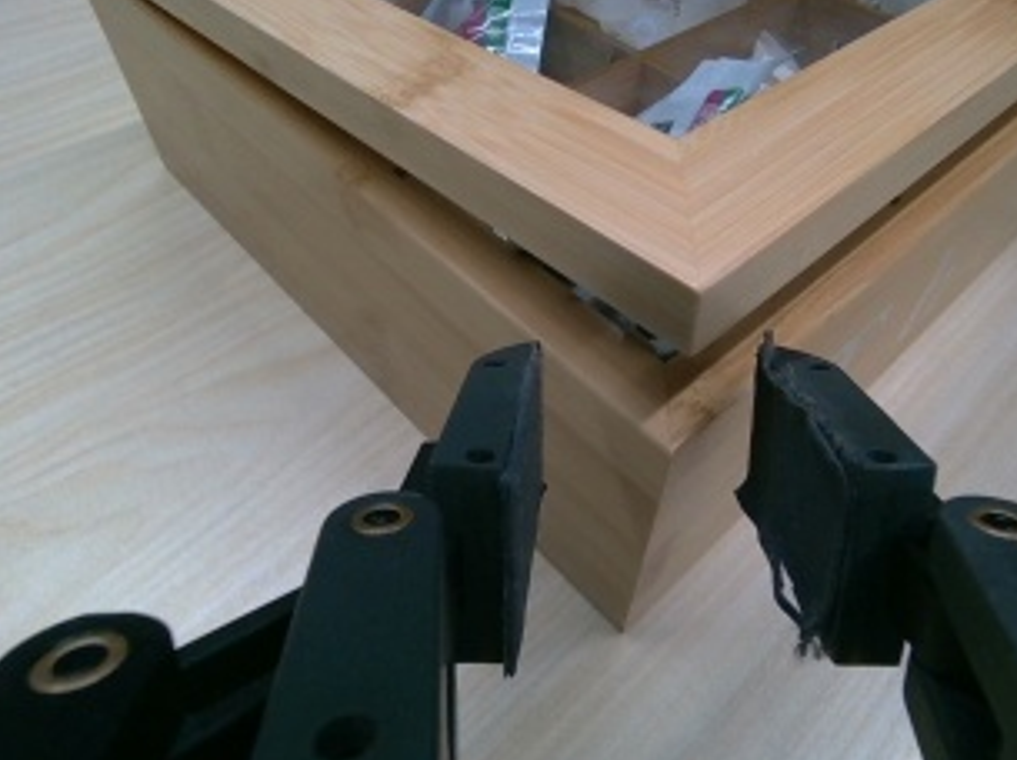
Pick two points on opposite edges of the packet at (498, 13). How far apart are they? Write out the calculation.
True size ≈ 3.0 cm
Edge pixels: (429, 4), (545, 20)
Apparent size = √((545 − 429)² + (20 − 4)²) = 117 px
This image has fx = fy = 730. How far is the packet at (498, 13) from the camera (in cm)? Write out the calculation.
Depth = focal length × true size / apparent size = 730 × 3.0 / 117 = 18.7 cm
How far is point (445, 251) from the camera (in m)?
0.129
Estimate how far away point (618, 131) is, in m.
0.097
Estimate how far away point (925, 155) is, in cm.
10.9
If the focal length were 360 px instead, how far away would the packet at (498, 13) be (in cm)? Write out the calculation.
Depth = focal length × true size / apparent size = 360 × 3.0 / 117 = 9.2 cm
